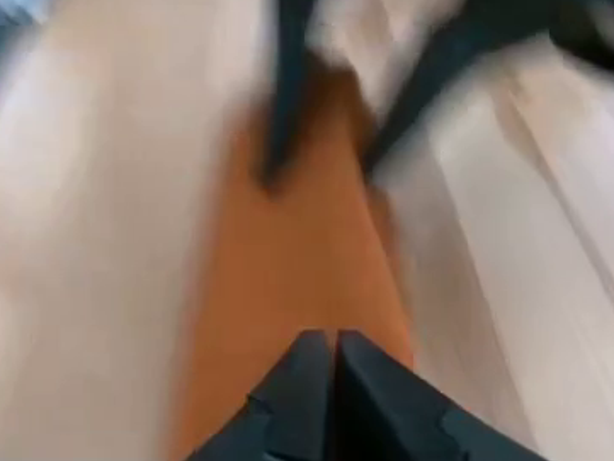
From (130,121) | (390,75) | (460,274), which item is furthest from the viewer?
(390,75)

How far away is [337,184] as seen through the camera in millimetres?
155

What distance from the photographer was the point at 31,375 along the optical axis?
14.3 centimetres

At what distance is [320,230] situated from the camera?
0.146 meters

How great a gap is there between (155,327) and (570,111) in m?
0.211

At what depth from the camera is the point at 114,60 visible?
25.4 centimetres

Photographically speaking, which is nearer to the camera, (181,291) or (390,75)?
(181,291)

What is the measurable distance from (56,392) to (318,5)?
0.390 ft

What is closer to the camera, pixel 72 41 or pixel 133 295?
pixel 133 295

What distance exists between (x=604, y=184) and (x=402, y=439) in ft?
0.650

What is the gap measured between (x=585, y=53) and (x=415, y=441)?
0.560 ft

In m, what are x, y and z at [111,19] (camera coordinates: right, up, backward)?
(-0.099, 0.107, -0.281)

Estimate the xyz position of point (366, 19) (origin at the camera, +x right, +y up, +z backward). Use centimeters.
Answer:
(3.2, 11.4, -30.7)

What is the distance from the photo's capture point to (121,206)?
190 mm

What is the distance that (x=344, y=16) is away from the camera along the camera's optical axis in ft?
1.005

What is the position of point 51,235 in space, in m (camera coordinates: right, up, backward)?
(-0.083, -0.002, -0.177)

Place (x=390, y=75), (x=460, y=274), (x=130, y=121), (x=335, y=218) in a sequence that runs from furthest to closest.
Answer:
(x=390, y=75)
(x=130, y=121)
(x=460, y=274)
(x=335, y=218)

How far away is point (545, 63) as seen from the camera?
293 mm

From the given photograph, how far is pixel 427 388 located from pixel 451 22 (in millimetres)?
105

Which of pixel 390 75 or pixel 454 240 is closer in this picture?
pixel 454 240

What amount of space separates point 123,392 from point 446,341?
93 mm

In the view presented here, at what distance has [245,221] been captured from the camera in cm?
15.8

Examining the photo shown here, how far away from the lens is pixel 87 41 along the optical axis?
264mm
